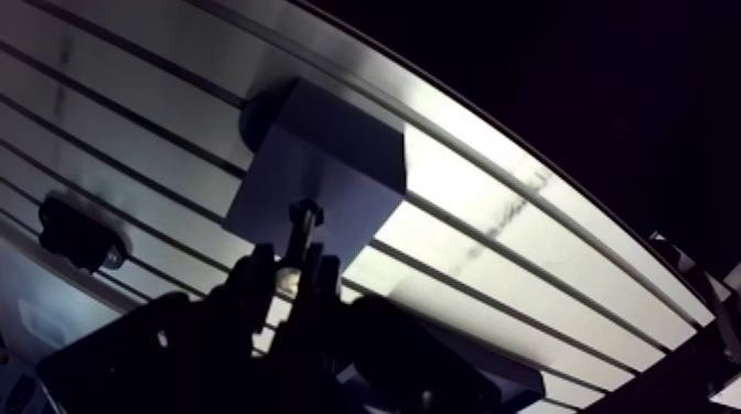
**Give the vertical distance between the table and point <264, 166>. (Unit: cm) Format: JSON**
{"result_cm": 7.0}

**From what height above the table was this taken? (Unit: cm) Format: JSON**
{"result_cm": 24.1}

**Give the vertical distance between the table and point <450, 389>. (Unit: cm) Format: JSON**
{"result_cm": 19.0}

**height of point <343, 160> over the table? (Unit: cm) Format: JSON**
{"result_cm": 6.8}

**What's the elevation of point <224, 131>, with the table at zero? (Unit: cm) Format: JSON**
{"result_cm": 0.0}

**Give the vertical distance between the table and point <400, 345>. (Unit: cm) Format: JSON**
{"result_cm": 17.4}

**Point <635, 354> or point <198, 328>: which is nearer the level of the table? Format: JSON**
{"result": "point <635, 354>"}

